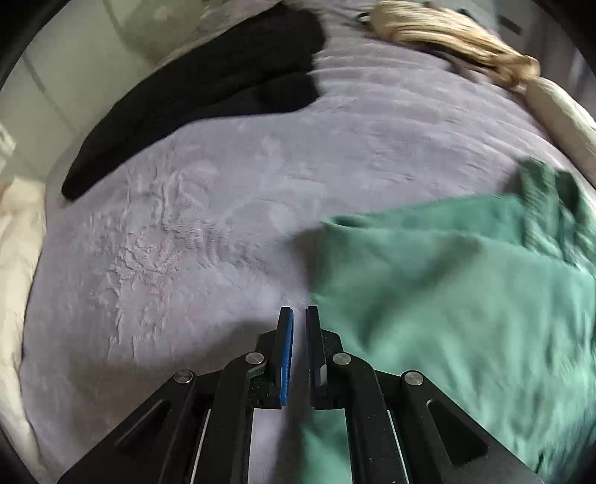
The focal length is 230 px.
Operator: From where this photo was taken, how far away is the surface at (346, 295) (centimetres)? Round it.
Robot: approximately 13 centimetres
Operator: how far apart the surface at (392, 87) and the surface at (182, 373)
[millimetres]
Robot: approximately 361 millimetres
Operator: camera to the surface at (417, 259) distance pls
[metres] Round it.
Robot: approximately 0.12 metres
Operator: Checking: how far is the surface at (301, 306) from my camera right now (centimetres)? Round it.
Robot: approximately 13 centimetres
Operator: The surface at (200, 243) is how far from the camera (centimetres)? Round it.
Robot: approximately 15 centimetres
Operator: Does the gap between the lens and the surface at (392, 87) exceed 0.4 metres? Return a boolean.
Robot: false
